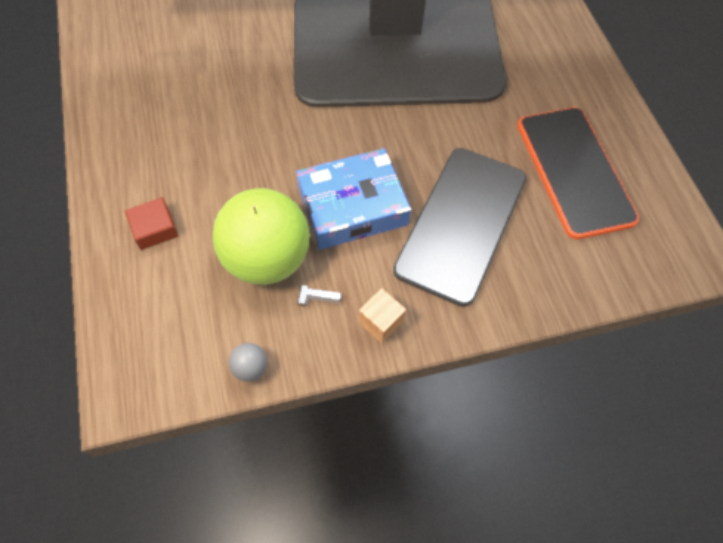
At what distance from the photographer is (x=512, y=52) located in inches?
26.06

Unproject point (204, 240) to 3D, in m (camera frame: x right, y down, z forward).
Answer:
(-0.144, -0.028, 0.549)

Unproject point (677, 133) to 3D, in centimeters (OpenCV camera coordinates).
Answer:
(89.2, -38.8, 174.6)

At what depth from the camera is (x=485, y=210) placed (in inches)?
22.05

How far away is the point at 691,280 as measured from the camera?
0.542m

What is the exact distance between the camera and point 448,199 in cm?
56.5

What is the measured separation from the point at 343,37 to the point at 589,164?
288mm

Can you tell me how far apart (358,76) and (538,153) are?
0.199 meters

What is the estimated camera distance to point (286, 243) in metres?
0.478

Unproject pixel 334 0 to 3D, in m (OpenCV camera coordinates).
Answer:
(-0.030, -0.302, 0.679)

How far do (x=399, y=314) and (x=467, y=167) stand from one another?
0.176m

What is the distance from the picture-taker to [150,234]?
528 mm

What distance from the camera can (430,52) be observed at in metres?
0.646

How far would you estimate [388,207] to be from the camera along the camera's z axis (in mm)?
535

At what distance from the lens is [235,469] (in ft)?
4.267
